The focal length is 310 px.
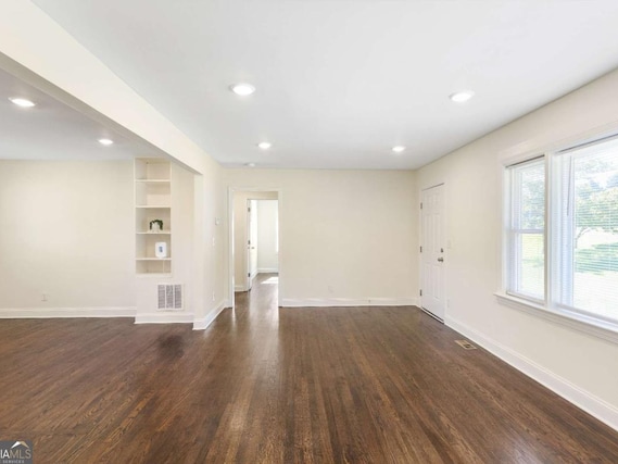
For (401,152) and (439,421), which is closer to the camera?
(439,421)

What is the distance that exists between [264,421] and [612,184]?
10.1 feet

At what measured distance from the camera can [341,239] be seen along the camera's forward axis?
5602 mm

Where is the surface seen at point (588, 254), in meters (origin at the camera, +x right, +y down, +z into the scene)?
(2.22, 0.18, 2.43)

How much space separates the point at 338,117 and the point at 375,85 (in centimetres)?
72

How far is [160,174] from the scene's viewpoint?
481cm

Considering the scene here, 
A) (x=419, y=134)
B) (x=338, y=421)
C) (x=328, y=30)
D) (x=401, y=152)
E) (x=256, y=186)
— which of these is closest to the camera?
(x=328, y=30)

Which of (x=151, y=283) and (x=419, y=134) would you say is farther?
(x=151, y=283)

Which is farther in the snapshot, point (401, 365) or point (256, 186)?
point (256, 186)

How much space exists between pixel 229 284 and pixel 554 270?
4.63 metres

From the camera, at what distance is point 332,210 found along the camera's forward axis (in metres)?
5.60

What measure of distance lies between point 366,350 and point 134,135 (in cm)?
318

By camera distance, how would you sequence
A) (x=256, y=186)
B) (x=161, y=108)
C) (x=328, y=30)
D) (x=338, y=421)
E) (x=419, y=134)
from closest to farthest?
(x=328, y=30)
(x=338, y=421)
(x=161, y=108)
(x=419, y=134)
(x=256, y=186)

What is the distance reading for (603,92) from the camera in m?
2.19

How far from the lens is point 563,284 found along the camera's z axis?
104 inches

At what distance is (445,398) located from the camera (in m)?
2.52

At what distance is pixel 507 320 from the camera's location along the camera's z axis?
3.21 metres

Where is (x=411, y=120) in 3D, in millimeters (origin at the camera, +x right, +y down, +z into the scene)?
(1024, -1123, 3081)

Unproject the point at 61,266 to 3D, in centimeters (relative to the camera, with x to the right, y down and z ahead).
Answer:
(-394, 55, 491)

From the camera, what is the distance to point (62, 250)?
4907mm

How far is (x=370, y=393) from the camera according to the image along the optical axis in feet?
8.52

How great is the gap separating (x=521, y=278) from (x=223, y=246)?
4396 mm

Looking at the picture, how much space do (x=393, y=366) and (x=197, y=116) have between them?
3.17 meters
